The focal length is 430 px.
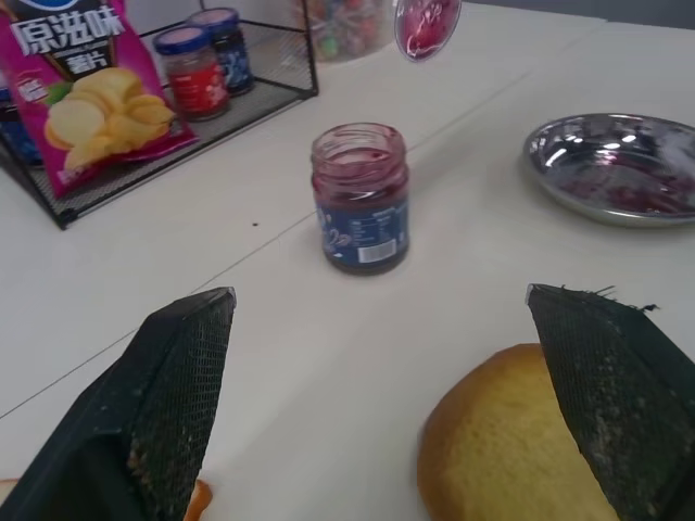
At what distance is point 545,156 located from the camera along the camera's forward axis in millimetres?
336

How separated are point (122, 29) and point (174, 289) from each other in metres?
0.223

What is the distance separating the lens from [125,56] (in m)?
0.351

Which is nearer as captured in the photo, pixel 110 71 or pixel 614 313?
pixel 614 313

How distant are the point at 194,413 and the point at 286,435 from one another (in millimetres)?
142

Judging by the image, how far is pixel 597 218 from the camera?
0.927 feet

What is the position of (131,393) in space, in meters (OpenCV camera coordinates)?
(-0.030, 0.018, 0.060)

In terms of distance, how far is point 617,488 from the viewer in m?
0.070

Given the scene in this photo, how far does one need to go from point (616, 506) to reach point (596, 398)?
0.017 meters

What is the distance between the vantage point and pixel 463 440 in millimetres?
176

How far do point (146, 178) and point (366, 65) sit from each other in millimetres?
324

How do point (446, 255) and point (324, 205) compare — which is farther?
point (446, 255)

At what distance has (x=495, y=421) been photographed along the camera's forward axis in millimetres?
180

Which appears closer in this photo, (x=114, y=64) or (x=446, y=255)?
(x=446, y=255)

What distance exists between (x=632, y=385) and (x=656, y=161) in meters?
0.341

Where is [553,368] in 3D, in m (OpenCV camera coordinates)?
(0.043, 0.022, 0.090)

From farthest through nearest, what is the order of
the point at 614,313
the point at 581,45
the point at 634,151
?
1. the point at 581,45
2. the point at 634,151
3. the point at 614,313

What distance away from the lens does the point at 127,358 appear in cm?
6.6

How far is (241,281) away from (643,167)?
31.3cm

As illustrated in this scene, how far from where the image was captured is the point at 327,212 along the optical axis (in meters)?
0.244

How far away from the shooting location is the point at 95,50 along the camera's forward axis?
335mm

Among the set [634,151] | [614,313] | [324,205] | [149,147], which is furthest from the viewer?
[149,147]

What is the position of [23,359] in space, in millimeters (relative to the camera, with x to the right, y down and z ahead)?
(-193, 58, 255)
